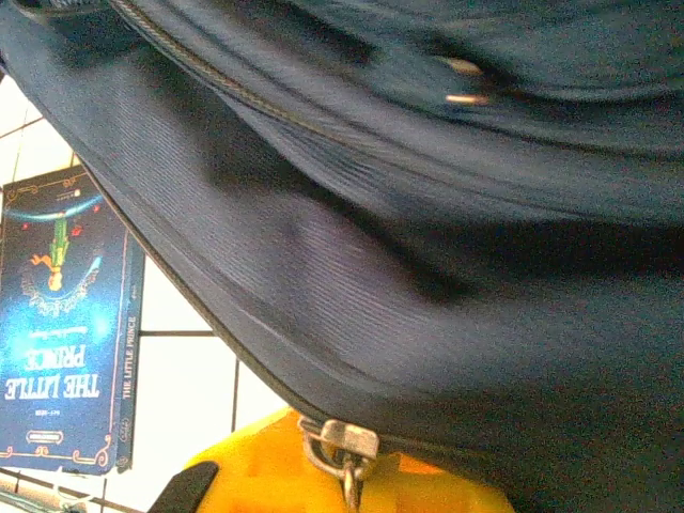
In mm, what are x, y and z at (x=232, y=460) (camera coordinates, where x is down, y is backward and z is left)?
(30, -64, 17)

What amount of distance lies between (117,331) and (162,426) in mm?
69

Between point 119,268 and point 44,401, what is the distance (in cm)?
10.6

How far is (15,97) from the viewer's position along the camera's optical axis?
1.415ft

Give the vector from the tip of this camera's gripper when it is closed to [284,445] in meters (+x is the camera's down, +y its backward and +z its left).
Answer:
(-0.003, 0.022, 0.012)

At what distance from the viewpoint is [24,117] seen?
41.3cm

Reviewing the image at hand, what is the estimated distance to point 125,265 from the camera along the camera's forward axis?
0.272 m

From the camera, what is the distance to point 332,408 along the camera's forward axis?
8.0cm

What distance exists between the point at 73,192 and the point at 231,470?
0.322 m

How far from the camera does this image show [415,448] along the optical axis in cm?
7.0

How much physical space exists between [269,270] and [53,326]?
279mm

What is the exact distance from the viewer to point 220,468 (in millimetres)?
62

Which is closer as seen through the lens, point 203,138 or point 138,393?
point 203,138

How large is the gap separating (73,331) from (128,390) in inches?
2.59

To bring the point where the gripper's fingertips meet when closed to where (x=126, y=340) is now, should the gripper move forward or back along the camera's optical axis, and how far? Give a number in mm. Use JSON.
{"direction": "forward", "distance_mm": 169}

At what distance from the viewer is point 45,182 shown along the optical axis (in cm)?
33.4

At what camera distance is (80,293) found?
0.941 ft

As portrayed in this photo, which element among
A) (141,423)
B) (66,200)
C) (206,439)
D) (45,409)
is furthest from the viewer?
(66,200)

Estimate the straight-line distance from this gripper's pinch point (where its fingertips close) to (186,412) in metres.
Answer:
0.172

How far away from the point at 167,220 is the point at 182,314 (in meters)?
0.164

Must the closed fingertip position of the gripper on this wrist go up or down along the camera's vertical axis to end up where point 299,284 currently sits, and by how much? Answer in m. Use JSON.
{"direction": "up", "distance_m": 0.030}

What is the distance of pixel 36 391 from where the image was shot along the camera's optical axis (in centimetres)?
28.7

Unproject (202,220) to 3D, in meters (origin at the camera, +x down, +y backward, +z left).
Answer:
(-0.009, -0.096, 0.032)

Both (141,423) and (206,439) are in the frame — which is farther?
(141,423)

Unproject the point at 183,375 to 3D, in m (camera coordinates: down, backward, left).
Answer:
(0.065, -0.239, 0.090)

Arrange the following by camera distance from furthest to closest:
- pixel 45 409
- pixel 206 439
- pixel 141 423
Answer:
pixel 45 409
pixel 141 423
pixel 206 439

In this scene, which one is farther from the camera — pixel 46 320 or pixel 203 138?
pixel 46 320
